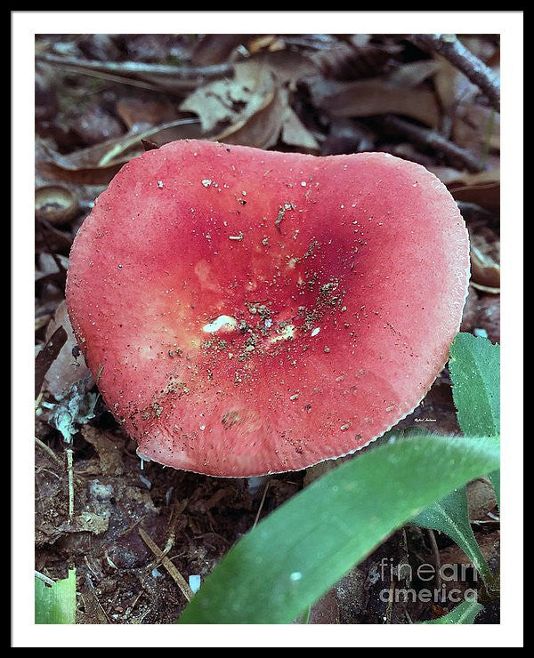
How far is the green leaf at column 334, row 529 away from the red mushroom at column 266, row 300, in inches? Leave out the unit.

2.1

which of the dry brown leaf at column 110, row 154 and the red mushroom at column 266, row 300 does the camera see from farther away

dry brown leaf

need distance pixel column 214, row 82 to the dry brown leaf at column 110, row 154
(in inches) Leave out the unit.

1.5

Kindly provide the distance between pixel column 117, row 481 and the dead branch at column 139, row 67. (in inches) Leave out the unit.

4.8

Can you tell how far the dead branch at column 139, row 67 is from the camera, in inches? Leave out the unit.

10.4

